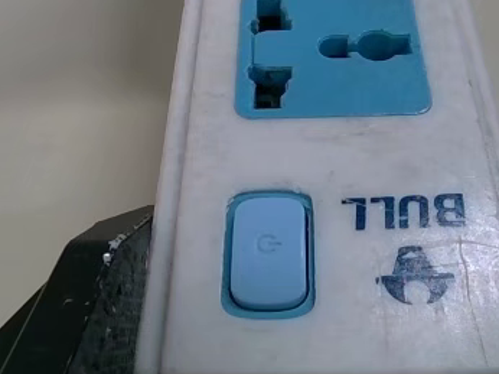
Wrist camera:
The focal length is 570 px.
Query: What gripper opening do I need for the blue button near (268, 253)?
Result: Around 11mm
